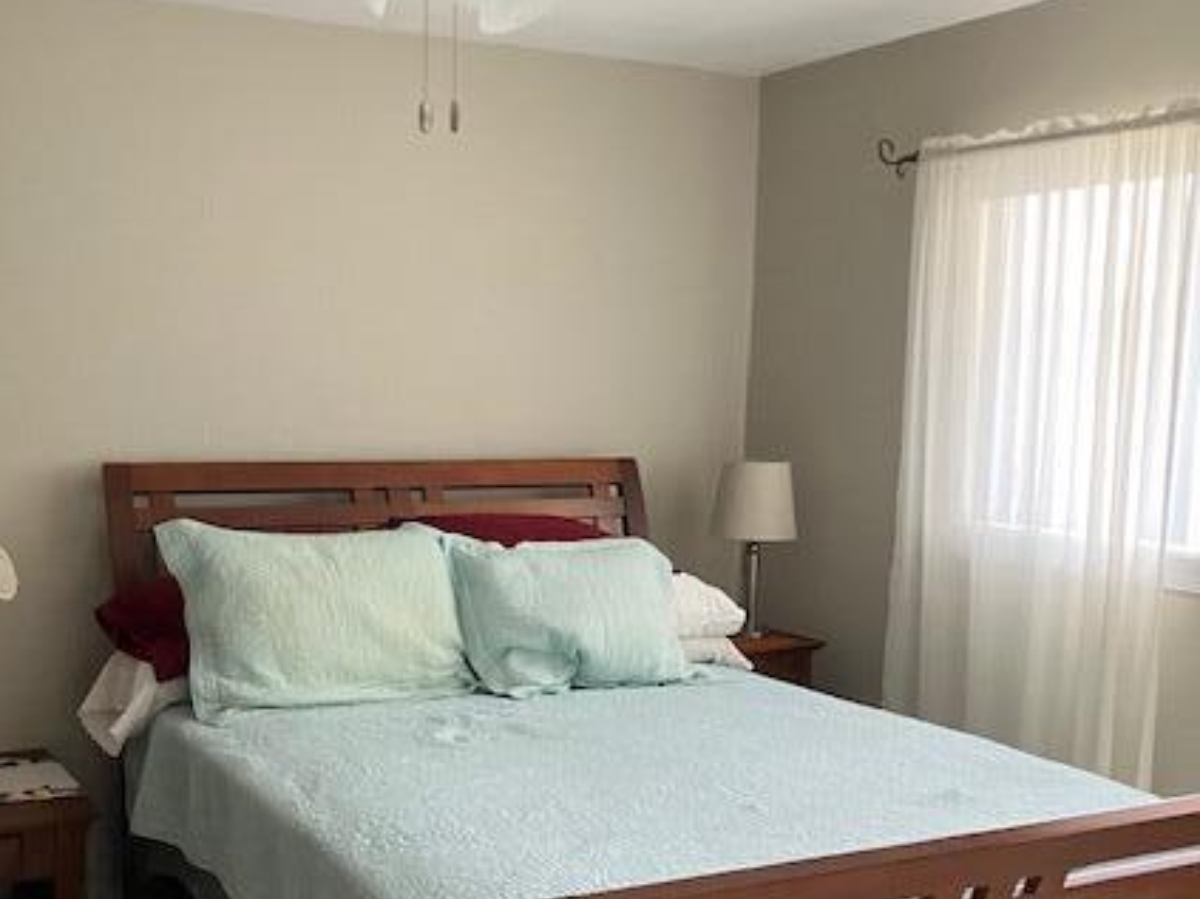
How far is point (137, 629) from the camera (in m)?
3.473
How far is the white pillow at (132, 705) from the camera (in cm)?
344.4
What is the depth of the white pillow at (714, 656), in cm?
391.4
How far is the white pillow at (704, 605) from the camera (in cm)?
395.3
